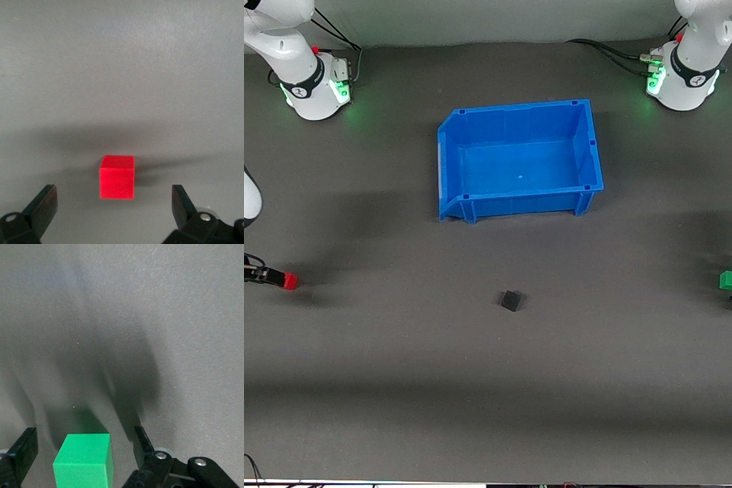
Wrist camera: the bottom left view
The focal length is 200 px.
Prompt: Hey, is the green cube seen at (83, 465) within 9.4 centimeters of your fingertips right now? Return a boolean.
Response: true

